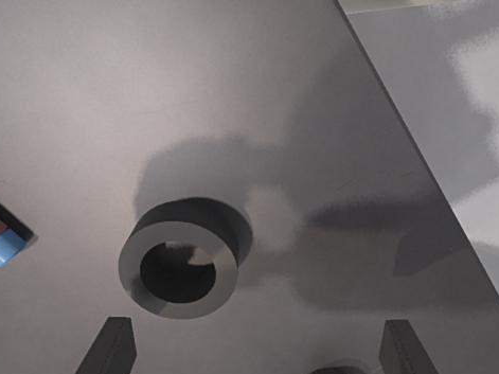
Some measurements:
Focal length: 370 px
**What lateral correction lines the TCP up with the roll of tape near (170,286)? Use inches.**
Left 1.6 inches

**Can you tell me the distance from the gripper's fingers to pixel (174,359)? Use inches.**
3.0 inches

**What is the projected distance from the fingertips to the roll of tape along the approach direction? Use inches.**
1.0 inches

